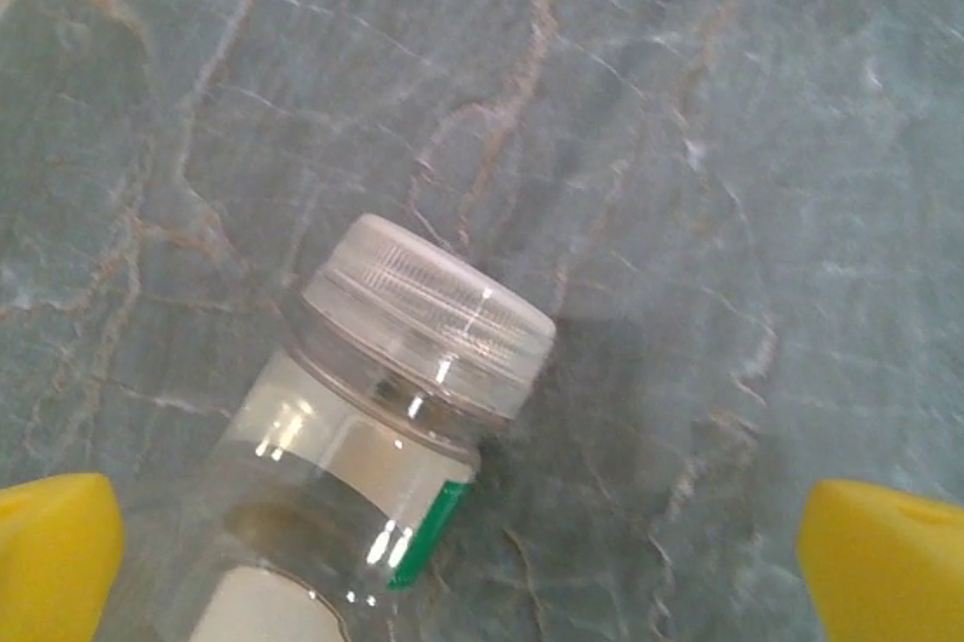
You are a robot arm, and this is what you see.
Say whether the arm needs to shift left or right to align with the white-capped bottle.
Left.
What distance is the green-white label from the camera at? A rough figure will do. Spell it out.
Eleven centimetres.
